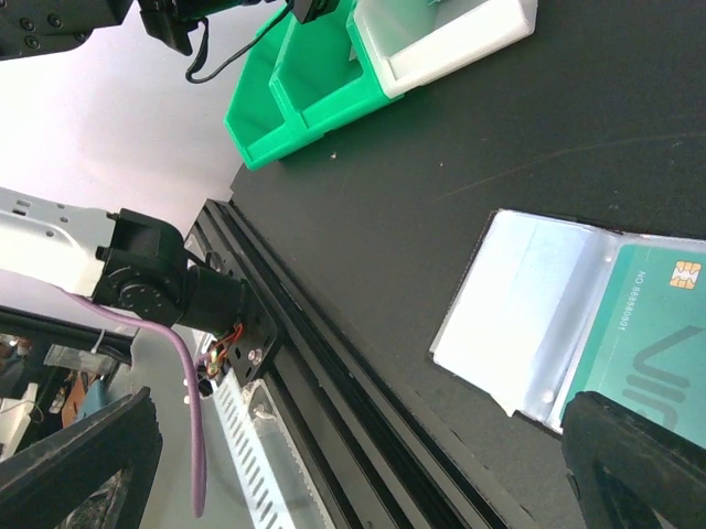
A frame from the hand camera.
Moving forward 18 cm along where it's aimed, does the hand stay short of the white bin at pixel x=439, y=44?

yep

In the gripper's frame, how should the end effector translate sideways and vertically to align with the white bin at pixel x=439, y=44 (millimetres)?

right by 57 mm, up by 80 mm

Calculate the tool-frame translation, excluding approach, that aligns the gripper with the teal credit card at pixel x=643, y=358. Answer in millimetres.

right by 115 mm, down by 37 mm

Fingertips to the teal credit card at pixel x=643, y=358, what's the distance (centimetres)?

13.9 cm

